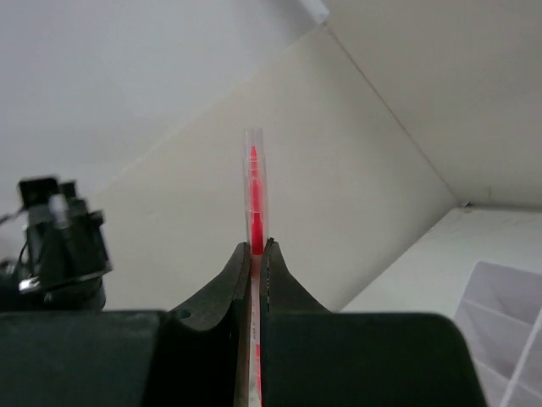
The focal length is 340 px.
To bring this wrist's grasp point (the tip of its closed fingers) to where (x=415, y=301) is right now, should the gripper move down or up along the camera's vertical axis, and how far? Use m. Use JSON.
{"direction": "down", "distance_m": 0.161}

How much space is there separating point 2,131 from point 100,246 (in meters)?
0.540

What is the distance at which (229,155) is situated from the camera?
756mm

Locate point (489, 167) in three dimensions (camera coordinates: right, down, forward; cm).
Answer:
(43.6, -7.8, 66.8)

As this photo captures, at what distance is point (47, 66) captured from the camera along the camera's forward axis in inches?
27.48

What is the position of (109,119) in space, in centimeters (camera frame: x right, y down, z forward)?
(-35.3, -18.8, 71.9)

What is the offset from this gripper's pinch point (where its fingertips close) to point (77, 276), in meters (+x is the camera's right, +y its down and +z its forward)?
(-0.183, 0.049, 0.170)

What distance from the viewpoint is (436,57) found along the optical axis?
58.1 centimetres

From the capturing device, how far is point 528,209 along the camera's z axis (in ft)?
2.071

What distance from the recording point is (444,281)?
2.032ft

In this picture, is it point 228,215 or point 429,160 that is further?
point 429,160

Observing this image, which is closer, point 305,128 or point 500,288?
point 500,288

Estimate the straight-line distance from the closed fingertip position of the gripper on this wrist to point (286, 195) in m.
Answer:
0.634

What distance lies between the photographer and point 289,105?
2.555 feet

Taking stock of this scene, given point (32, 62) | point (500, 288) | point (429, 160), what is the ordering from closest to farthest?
point (500, 288)
point (32, 62)
point (429, 160)

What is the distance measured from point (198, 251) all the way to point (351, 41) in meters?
0.581

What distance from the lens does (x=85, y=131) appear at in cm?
71.1

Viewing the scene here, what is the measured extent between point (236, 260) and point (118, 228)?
67.6cm

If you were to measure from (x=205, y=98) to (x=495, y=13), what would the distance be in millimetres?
548

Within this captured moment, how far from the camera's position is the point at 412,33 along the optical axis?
58.9cm

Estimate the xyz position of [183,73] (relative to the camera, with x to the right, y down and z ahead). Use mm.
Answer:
(-200, -297, 746)

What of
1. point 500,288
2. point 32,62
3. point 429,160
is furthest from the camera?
point 429,160

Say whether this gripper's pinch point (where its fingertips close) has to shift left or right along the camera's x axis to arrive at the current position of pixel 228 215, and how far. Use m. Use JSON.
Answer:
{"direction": "left", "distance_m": 0.095}

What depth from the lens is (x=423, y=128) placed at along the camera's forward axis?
75.4 cm

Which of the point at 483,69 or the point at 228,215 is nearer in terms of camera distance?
the point at 483,69

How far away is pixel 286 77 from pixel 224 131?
19.4 centimetres

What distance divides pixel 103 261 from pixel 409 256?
2.151 ft
